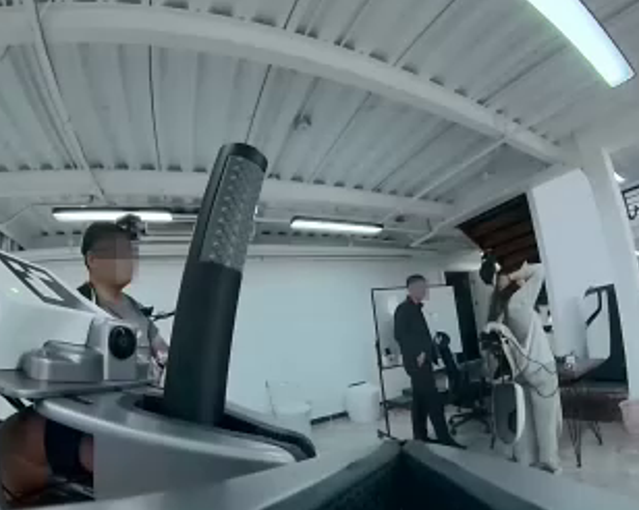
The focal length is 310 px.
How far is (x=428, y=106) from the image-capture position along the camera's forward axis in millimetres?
1987

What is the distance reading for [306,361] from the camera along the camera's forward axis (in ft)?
14.270

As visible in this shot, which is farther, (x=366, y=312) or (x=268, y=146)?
(x=366, y=312)

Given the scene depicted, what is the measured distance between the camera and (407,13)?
1490mm

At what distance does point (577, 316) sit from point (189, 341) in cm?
391.0

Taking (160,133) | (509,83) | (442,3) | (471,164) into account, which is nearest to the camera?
(442,3)

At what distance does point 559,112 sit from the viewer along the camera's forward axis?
6.966 ft

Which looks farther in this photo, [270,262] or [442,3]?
[270,262]

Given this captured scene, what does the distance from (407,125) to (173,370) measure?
8.997ft

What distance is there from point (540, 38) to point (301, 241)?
3797 mm

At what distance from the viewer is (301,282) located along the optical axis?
4.658m

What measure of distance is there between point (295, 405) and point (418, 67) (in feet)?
12.695

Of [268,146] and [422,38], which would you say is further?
[268,146]

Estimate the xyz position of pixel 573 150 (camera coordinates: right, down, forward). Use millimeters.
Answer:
(2447, -1150, 2423)

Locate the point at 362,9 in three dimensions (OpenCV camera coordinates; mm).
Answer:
(156, -1327, 1491)

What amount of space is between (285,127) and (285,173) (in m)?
0.715

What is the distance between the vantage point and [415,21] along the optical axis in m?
1.542

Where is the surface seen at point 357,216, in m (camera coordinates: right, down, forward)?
(0.506, -0.525, 4.246)

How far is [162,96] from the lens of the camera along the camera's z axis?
204.9 cm

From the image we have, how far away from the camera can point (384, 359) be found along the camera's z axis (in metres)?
3.191

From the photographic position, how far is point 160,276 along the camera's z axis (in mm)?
4070

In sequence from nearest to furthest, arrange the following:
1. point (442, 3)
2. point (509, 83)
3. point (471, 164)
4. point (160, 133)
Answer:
1. point (442, 3)
2. point (509, 83)
3. point (160, 133)
4. point (471, 164)

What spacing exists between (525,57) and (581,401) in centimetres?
312.1
